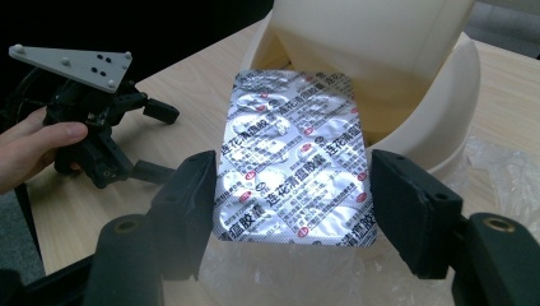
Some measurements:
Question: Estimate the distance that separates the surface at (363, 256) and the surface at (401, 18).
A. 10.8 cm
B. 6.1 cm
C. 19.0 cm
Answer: C. 19.0 cm

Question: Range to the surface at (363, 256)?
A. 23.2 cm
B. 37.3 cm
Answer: A. 23.2 cm

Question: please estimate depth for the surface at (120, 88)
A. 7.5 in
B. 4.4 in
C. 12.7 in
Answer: C. 12.7 in

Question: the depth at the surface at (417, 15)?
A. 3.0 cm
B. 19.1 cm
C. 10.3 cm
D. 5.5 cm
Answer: C. 10.3 cm

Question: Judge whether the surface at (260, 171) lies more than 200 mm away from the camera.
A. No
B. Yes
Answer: A. No

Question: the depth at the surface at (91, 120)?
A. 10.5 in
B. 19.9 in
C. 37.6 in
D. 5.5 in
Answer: A. 10.5 in

